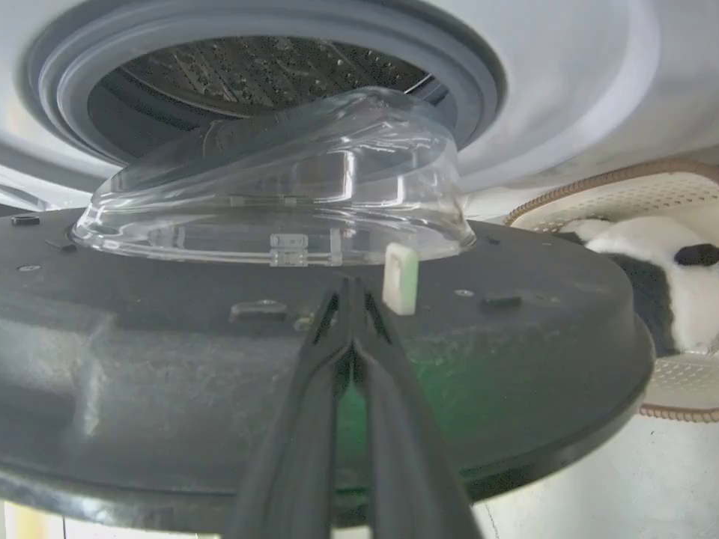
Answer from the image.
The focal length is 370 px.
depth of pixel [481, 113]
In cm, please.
24.2 cm
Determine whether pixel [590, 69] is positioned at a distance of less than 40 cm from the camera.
yes
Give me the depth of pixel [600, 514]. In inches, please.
22.0 in
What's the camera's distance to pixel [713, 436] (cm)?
42.9 cm
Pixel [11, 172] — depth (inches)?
11.3 in
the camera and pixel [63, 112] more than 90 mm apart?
yes
